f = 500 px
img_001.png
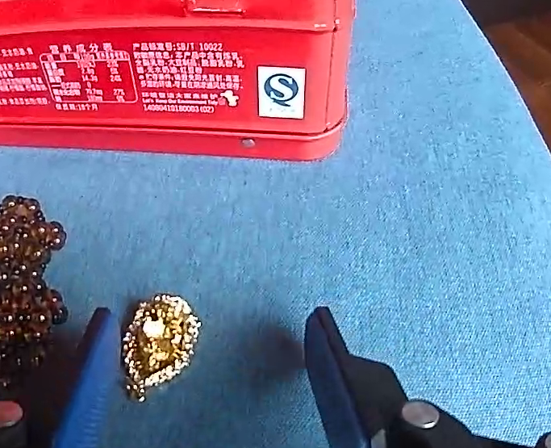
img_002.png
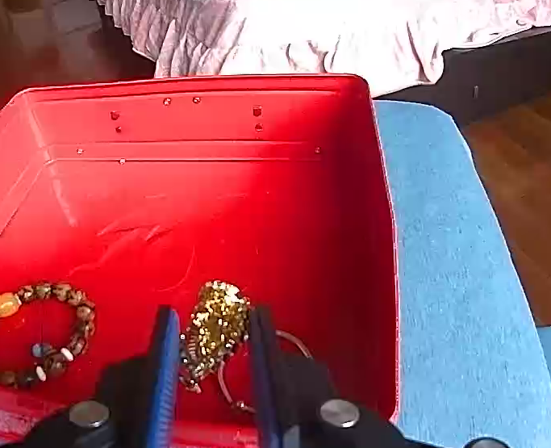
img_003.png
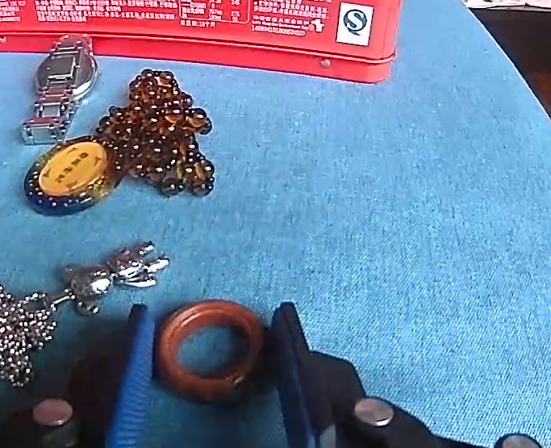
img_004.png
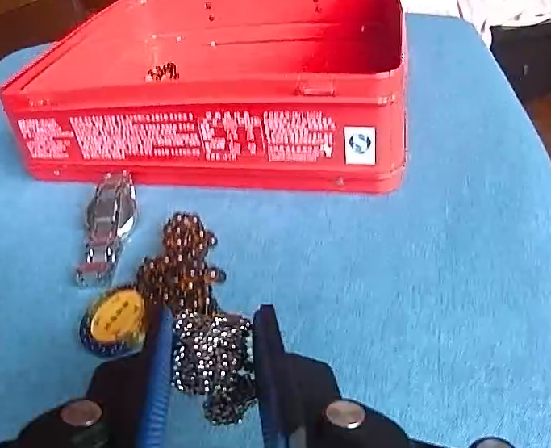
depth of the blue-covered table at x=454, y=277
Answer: 210 millimetres
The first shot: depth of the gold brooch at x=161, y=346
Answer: 126 millimetres
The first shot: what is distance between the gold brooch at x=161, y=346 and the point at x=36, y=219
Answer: 60 millimetres
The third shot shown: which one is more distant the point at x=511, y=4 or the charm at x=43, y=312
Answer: the point at x=511, y=4
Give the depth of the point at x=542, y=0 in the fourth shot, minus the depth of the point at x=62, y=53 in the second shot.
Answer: -919 millimetres
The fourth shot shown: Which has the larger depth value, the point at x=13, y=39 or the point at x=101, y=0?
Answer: the point at x=101, y=0
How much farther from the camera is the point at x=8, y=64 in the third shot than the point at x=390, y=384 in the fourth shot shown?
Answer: 58 millimetres
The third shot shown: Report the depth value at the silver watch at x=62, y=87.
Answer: 198 millimetres
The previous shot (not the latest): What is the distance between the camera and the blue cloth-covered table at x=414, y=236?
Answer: 160 millimetres
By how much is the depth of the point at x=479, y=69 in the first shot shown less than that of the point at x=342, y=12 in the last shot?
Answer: 185 millimetres
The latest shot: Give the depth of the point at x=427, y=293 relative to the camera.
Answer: 205 millimetres
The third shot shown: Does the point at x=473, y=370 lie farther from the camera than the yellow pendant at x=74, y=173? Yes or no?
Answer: no
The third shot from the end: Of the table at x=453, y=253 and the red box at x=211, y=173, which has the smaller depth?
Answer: the table
